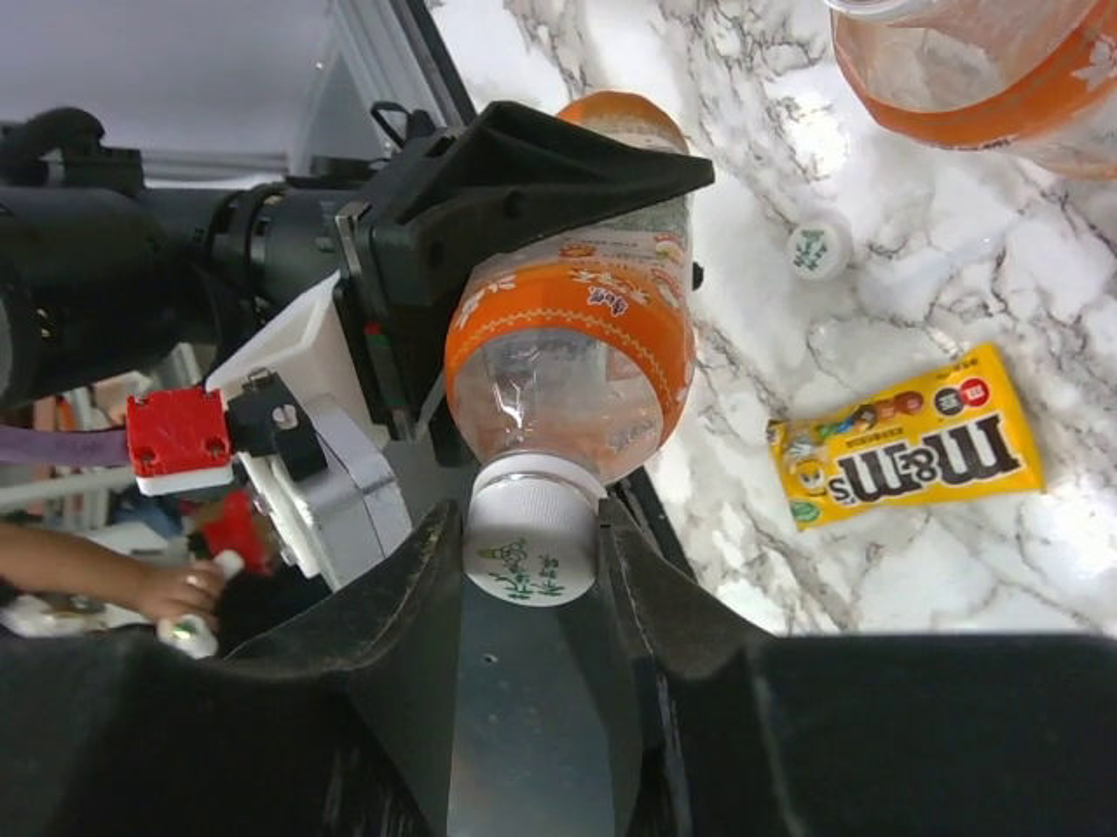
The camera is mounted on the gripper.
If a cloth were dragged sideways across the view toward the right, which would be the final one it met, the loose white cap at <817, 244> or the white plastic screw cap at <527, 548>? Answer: the loose white cap
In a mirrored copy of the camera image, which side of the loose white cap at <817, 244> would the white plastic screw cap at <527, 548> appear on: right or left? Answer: right
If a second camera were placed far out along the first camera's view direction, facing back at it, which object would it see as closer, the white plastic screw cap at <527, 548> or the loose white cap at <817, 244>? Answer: the loose white cap
